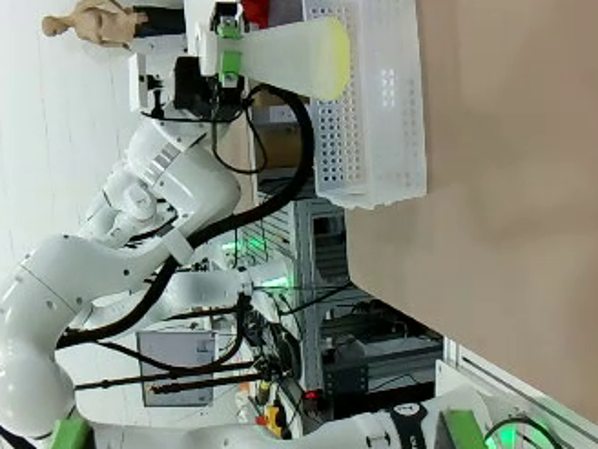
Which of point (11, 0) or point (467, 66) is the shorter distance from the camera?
The closer one is point (467, 66).
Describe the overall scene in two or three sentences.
The image is turned on its side and shows a white robot arm in a lab or workshop, with a gripper holding a translucent, cone-shaped container. A white perforated plastic basket sits at the edge of a plain tan table. Behind them are another robot arm, metal framing, cables and a mannequin against a white wall.
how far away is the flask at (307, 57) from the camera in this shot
The depth is 0.80 m.
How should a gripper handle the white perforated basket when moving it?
Grip it firmly by its rim and keep it level so nothing inside tips out.
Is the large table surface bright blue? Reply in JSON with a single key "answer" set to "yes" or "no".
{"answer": "no"}
